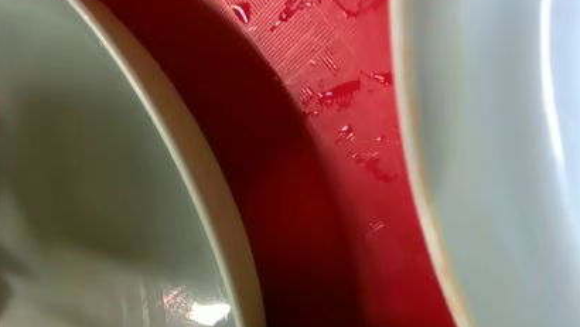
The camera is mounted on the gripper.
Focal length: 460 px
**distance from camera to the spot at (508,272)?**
Approximately 7.1 cm.

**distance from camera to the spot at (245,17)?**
Approximately 8.3 cm.

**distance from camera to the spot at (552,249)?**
Approximately 6.8 cm.

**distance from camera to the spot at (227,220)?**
Approximately 8.7 cm.

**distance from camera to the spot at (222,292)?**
Approximately 9.1 cm.

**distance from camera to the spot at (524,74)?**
Approximately 6.6 cm.

